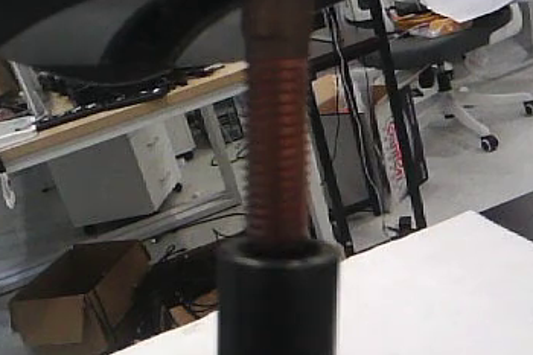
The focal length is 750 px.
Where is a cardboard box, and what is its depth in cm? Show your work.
Pixel: (69, 313)
Edges: (17, 331), (140, 279)
Size in pixels = √((140 − 17)² + (331 − 279)²) = 134 px
Real size ≈ 36.1 cm
Depth = focal length × real size ÷ size in pixels = 750 × 36.1 ÷ 134 = 202.1 cm
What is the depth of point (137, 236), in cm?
295.5
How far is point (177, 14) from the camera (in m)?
0.139
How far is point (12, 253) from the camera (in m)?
3.193
